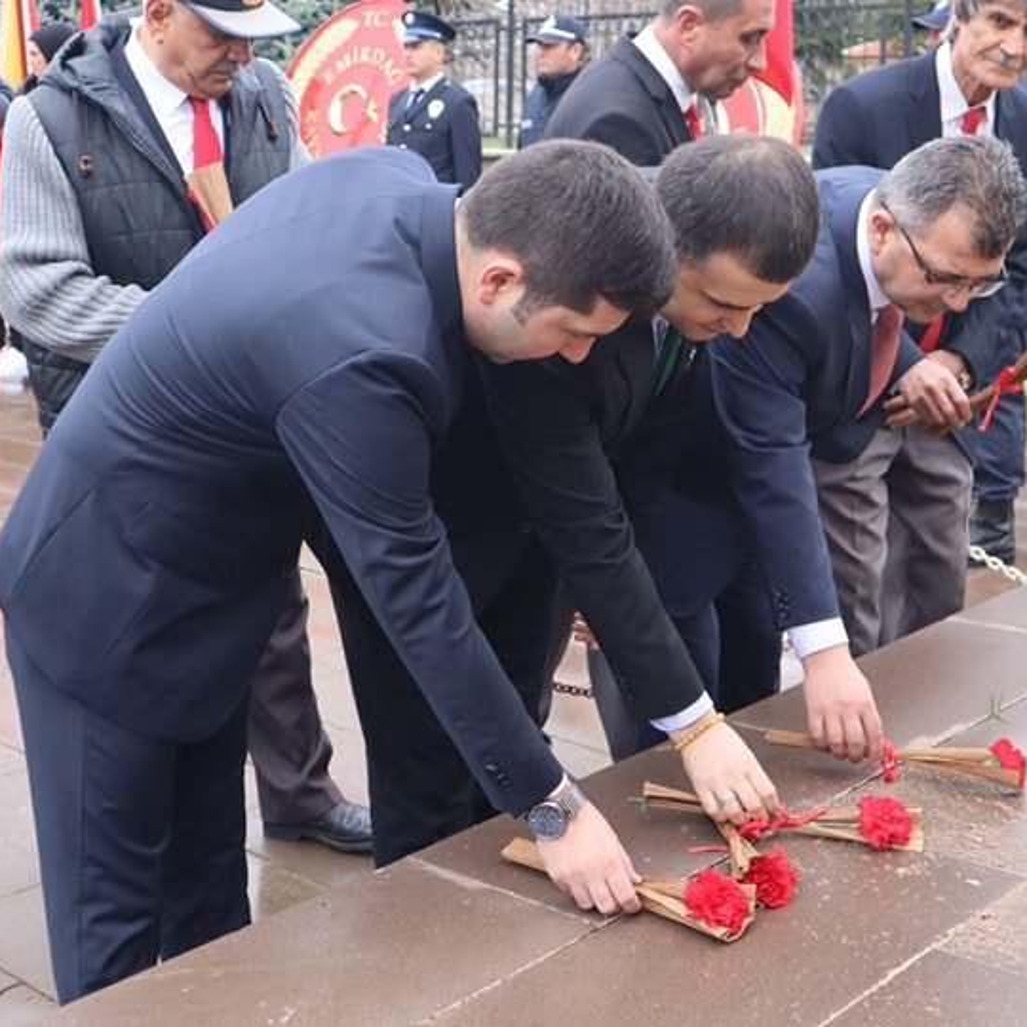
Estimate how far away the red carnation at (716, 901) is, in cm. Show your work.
Edge pixels: (684, 884), (751, 917)
Physical span: about 9.8 cm
Span in pixels = sqrt((751 - 684)^2 + (917 - 884)^2) = 75 px
Focal length: about 1740 px
Distance from the camera = focal length * physical span / span in pixels = 1740 * 9.8 / 75 = 227.4 cm
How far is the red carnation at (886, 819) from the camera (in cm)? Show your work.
Edge pixels: (857, 822), (914, 822)
Physical span: about 8.5 cm
Span in pixels = 914 - 857 = 57 px
Distance from the camera = focal length * physical span / span in pixels = 1740 * 8.5 / 57 = 259.5 cm
